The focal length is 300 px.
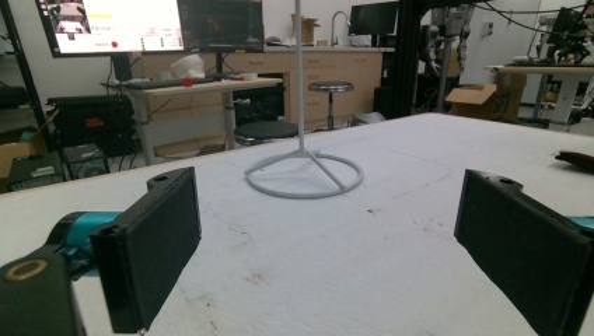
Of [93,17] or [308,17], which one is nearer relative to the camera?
[93,17]

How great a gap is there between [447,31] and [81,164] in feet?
8.670

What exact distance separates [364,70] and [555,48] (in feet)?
4.809

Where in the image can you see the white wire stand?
(303, 171)

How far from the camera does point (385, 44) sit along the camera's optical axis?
3.054 meters

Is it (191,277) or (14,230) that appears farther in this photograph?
(14,230)

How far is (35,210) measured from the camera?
277 mm

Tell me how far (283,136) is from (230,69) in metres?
1.328

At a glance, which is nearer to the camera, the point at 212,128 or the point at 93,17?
the point at 93,17

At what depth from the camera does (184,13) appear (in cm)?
161.0

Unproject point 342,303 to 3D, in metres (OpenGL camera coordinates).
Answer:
(0.027, -0.077, -0.172)

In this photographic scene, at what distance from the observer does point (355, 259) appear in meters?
0.210

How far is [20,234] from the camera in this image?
0.783ft

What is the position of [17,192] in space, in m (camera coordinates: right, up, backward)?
(-0.292, -0.027, -0.316)

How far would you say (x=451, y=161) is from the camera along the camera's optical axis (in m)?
0.408

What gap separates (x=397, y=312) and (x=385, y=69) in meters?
3.313

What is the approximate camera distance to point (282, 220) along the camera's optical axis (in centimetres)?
26.2

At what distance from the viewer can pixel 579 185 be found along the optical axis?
333 millimetres
